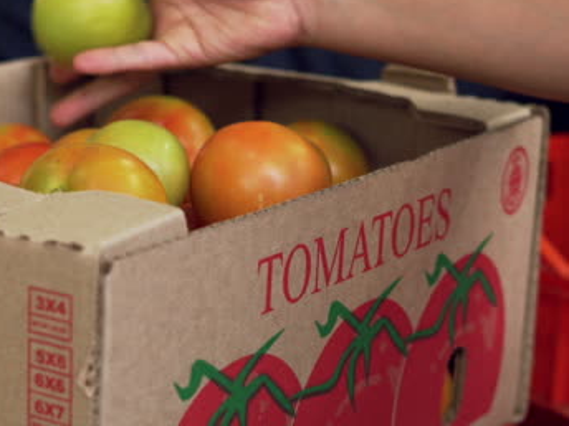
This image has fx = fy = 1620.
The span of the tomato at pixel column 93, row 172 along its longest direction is 6.9 cm.
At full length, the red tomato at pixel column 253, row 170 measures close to 7.5 cm.
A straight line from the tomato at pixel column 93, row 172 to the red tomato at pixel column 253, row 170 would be 9.5 cm long.
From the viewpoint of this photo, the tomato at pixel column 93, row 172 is 86.0 cm away.
